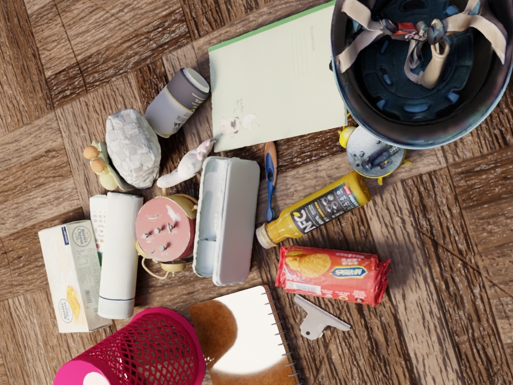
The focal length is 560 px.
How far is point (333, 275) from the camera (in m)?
0.82
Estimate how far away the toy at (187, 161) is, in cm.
94.6
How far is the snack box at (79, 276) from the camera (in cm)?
107.5
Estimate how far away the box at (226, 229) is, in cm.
89.3
